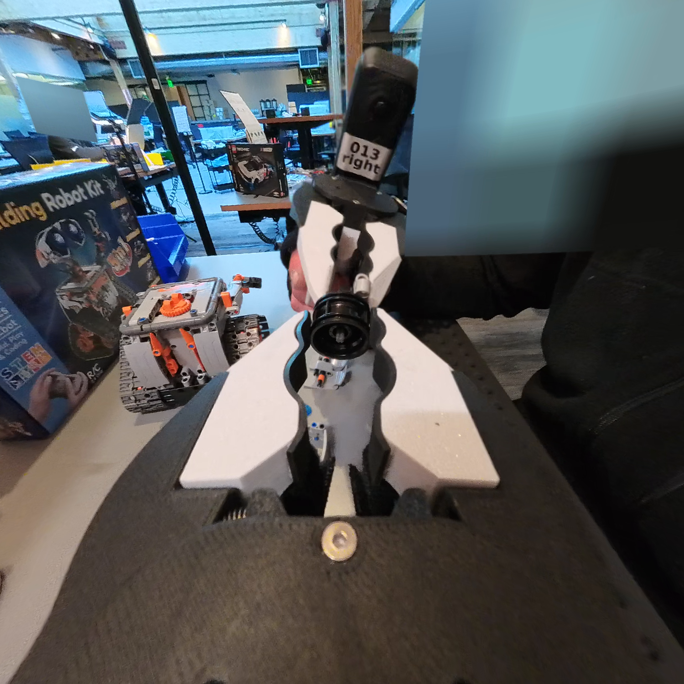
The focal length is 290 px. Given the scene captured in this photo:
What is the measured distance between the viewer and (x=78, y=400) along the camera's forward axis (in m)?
0.350

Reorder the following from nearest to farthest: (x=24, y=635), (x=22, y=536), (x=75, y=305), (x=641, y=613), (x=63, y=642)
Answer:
(x=63, y=642) → (x=641, y=613) → (x=24, y=635) → (x=22, y=536) → (x=75, y=305)

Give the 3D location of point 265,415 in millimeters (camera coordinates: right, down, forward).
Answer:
(-21, 20, 78)

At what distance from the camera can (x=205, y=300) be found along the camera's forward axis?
0.986 ft

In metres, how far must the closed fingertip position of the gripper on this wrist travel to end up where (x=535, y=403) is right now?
0.247

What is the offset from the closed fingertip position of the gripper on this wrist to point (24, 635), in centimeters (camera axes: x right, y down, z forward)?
(-21.2, 21.0, 3.9)

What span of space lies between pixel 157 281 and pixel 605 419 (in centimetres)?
63.7

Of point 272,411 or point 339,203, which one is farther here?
point 339,203

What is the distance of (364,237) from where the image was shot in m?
0.206

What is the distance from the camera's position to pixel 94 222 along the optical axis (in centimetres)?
38.4

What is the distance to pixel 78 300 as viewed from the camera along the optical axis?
13.94 inches

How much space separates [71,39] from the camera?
4916 millimetres

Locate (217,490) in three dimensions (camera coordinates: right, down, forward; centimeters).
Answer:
(-2.6, 3.2, 6.1)

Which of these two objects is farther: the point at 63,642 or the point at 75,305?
the point at 75,305

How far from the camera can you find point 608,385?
0.211 metres

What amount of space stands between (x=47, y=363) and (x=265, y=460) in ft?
1.279

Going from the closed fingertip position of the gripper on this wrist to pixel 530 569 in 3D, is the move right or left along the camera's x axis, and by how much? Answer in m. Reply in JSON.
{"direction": "right", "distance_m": 0.030}

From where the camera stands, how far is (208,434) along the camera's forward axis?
7.2 centimetres

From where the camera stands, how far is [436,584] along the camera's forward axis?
0.044m

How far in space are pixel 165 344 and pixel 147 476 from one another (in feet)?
0.892

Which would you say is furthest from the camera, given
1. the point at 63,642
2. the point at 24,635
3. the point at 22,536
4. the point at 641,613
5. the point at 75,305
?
the point at 75,305

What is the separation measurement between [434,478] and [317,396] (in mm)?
286

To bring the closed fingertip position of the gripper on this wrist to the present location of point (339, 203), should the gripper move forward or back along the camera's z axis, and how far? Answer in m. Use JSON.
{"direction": "forward", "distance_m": 0.068}

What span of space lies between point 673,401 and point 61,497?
47.6cm

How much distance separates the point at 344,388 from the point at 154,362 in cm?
20.4

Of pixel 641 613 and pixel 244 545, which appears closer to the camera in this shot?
pixel 244 545

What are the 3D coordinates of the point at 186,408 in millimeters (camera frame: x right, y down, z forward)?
(-43, 19, 80)
